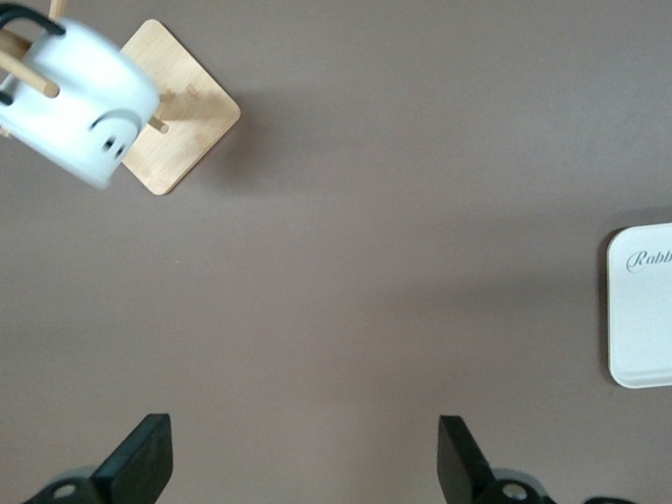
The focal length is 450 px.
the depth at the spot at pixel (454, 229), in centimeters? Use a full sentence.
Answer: The spot at pixel (454, 229) lies at roughly 59.5 centimeters from the camera.
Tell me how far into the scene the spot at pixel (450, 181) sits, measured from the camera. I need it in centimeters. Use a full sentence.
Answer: The spot at pixel (450, 181) lies at roughly 58.7 centimeters from the camera.
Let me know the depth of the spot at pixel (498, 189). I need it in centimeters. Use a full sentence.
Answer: Seen from the camera, the spot at pixel (498, 189) lies at a depth of 58.6 centimeters.
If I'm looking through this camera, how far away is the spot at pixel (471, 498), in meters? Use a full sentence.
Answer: The z-distance from the camera to the spot at pixel (471, 498) is 0.112 meters.
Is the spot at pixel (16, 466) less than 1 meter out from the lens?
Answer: Yes.
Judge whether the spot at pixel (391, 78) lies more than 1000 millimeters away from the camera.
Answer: No.
